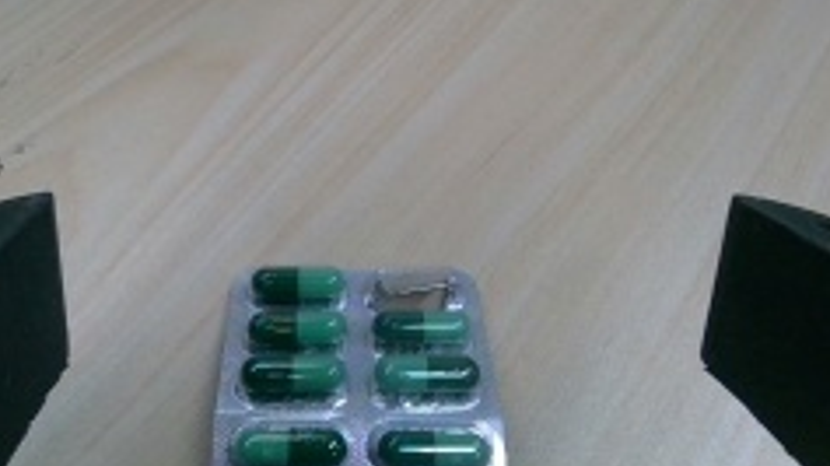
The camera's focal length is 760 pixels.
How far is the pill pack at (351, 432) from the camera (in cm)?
15.6
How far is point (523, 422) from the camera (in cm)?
16.6
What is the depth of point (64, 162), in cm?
20.3
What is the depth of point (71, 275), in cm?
18.7
